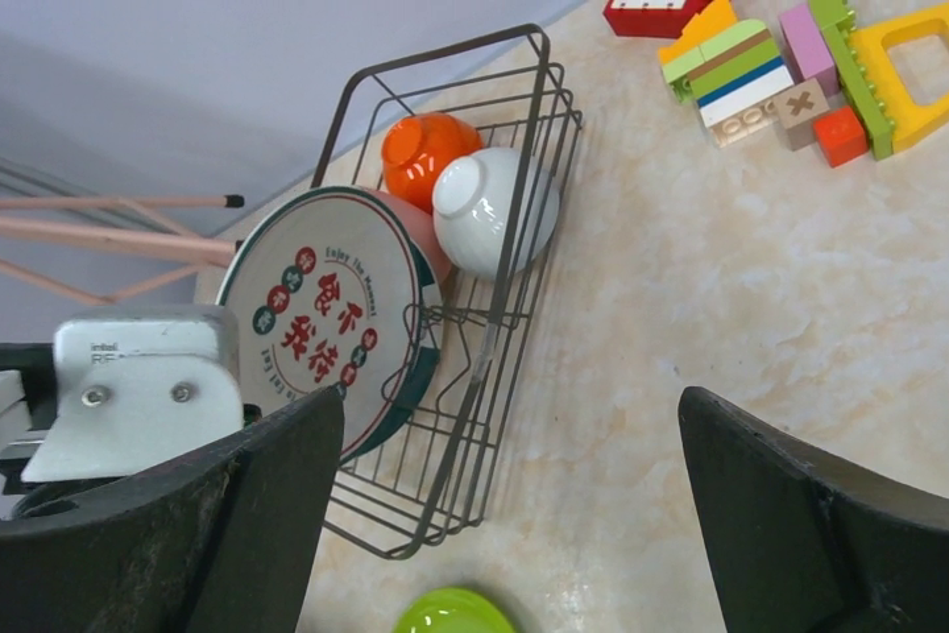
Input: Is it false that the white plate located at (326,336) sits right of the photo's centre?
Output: Yes.
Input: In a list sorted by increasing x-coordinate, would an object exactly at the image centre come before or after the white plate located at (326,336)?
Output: After.
